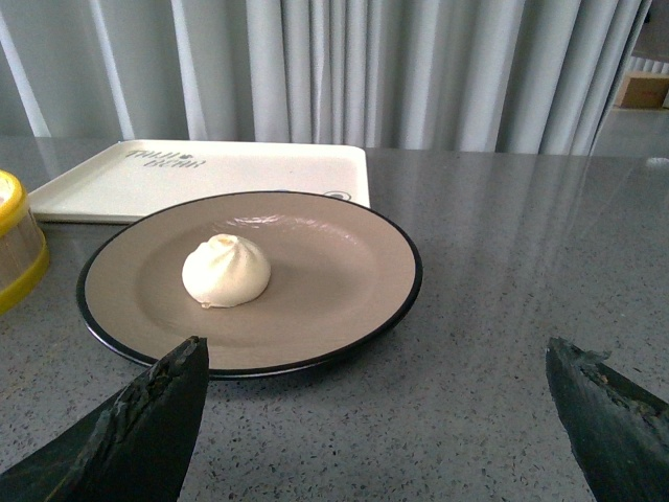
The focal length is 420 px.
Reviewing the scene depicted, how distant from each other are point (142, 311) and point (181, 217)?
0.113 metres

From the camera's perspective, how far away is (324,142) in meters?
0.708

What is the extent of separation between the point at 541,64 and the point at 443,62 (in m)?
0.150

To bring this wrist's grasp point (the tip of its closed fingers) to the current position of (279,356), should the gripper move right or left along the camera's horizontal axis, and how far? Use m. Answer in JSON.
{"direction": "left", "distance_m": 0.036}

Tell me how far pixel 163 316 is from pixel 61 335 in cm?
8.4

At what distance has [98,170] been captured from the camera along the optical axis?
0.576m

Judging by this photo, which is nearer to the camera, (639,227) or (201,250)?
(201,250)

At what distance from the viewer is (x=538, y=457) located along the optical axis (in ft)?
0.702

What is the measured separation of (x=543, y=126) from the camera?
683 mm

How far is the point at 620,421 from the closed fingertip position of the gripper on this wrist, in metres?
0.052

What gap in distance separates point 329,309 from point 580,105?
60.4 centimetres

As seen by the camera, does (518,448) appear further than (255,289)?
No

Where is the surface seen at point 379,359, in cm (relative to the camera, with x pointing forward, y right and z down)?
(27.4, 3.0, 6.8)

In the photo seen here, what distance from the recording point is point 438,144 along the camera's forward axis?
2.380 ft

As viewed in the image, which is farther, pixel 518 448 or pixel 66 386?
pixel 66 386

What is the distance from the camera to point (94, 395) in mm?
245

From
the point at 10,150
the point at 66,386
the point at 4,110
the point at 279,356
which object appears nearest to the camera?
the point at 279,356

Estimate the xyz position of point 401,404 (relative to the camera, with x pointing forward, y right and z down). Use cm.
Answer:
(24.3, 3.9, 8.7)

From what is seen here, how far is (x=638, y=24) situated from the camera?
586mm

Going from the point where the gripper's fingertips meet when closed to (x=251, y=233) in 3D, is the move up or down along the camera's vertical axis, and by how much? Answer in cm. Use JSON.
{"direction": "up", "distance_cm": 4.2}

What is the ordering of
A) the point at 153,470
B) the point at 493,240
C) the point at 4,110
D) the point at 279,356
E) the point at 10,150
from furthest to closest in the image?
1. the point at 4,110
2. the point at 10,150
3. the point at 493,240
4. the point at 279,356
5. the point at 153,470

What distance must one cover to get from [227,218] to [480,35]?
514mm

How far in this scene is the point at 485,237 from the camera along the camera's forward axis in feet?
1.414

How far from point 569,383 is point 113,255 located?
0.288 meters

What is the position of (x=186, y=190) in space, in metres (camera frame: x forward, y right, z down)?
(0.523, -0.187, -0.082)

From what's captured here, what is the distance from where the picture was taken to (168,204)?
1.591ft

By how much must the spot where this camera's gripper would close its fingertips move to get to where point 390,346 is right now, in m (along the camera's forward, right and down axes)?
(0.185, 0.030, 0.039)
